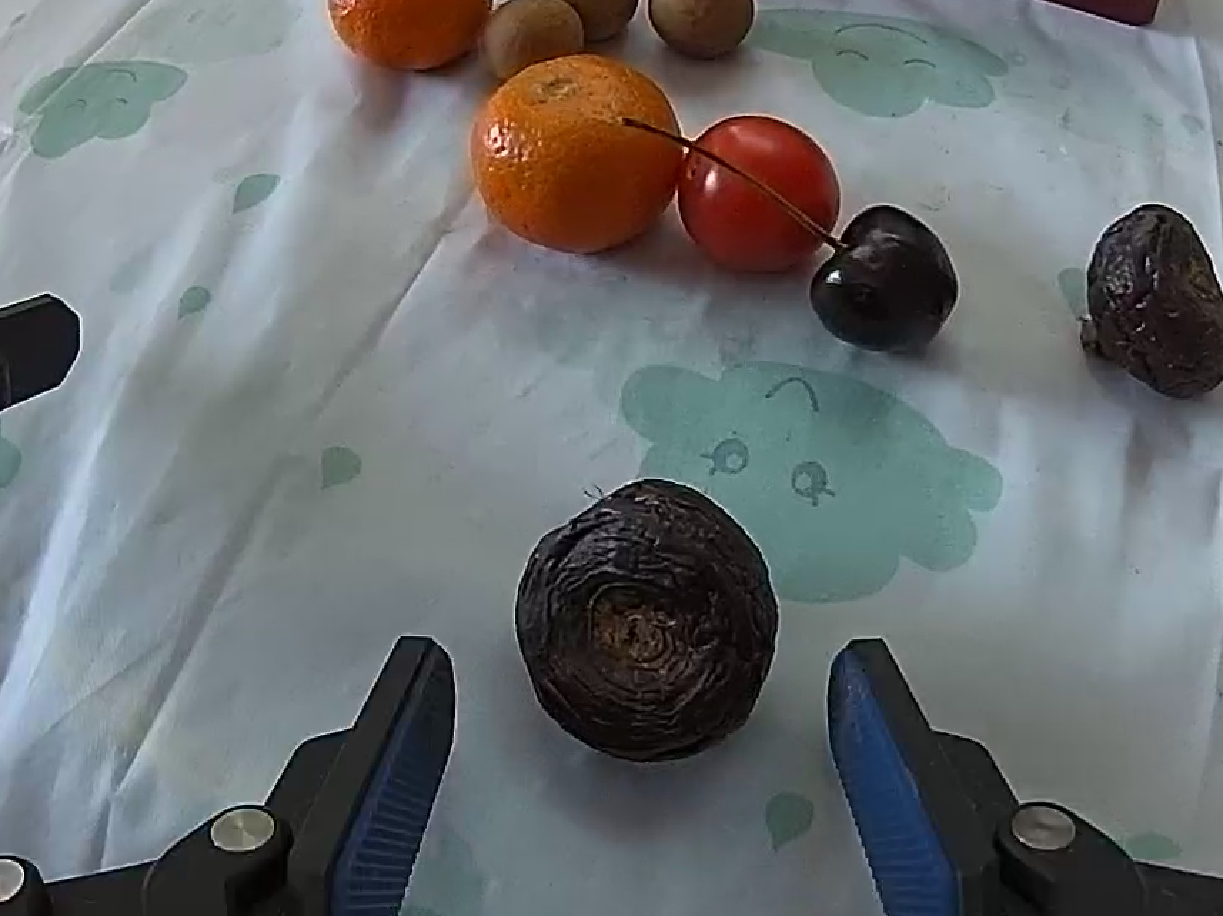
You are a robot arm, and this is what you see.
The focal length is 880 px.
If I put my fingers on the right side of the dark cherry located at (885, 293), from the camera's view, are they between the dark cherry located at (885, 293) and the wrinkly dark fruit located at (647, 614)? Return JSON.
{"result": "no"}
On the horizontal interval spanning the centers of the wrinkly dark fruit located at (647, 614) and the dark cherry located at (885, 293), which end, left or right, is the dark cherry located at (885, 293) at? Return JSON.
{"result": "right"}
